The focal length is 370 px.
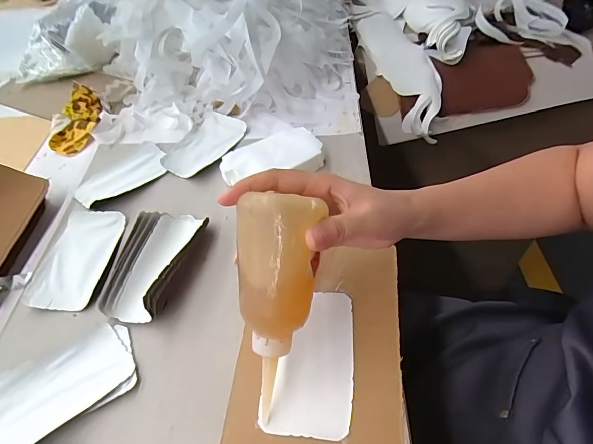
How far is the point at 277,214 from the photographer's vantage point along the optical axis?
0.248 m

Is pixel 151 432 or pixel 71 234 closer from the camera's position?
pixel 151 432

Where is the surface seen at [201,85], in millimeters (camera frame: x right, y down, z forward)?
(-141, -201, 550)

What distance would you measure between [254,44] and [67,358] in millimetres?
423

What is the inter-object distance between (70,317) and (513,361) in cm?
43.5

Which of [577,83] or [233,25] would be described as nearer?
[233,25]

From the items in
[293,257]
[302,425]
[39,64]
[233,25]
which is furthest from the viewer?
[39,64]

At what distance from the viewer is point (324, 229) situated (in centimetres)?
25.5

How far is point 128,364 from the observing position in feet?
1.047

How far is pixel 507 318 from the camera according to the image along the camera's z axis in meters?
0.451

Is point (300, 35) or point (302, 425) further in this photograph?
point (300, 35)

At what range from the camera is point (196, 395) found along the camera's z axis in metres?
0.303

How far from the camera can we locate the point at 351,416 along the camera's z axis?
0.283 meters

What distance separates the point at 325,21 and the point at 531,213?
424 mm

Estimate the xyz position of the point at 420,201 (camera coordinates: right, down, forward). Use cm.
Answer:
(10.6, -1.7, 31.9)

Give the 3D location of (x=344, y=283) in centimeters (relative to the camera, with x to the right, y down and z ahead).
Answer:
(4.6, 5.8, 35.4)

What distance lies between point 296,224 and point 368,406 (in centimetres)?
15.4

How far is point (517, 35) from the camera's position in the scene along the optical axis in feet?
2.096

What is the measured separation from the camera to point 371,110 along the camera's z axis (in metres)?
0.648

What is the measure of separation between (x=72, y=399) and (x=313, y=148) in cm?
33.8

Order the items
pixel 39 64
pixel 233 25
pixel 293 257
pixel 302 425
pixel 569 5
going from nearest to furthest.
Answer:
pixel 293 257
pixel 302 425
pixel 233 25
pixel 39 64
pixel 569 5

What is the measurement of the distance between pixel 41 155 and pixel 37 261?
7.60 inches

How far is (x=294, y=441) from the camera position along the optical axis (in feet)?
0.904
